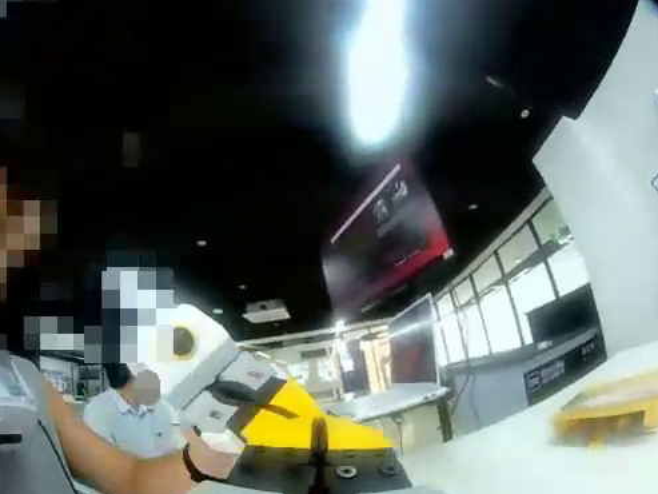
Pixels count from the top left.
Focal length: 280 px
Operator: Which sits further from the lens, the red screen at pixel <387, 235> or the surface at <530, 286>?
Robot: That would be the surface at <530, 286>.
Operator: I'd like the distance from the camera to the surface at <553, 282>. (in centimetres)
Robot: About 289.3 centimetres.
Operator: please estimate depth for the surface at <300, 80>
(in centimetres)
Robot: Close to 171.9 centimetres.
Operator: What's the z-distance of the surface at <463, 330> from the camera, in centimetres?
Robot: About 478.0 centimetres from the camera.
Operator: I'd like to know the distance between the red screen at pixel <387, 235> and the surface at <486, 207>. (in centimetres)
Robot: Around 314.3 centimetres.
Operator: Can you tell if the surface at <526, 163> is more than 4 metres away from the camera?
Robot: No
